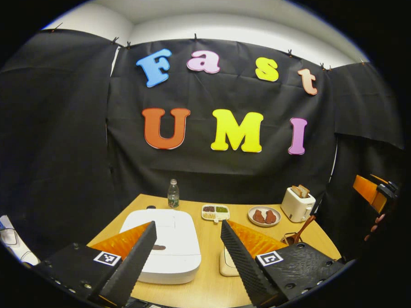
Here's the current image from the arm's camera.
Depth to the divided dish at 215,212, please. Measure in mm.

About 702 millimetres

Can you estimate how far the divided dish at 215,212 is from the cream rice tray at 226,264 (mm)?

About 390 millimetres

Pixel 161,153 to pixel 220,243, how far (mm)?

About 685 millimetres

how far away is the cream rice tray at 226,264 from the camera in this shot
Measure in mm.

About 313 millimetres

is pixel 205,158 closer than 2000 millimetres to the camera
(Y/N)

Y

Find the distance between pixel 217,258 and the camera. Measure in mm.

About 386 millimetres

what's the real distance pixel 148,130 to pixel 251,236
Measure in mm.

About 921 millimetres

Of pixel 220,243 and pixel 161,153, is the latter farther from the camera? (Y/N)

Y

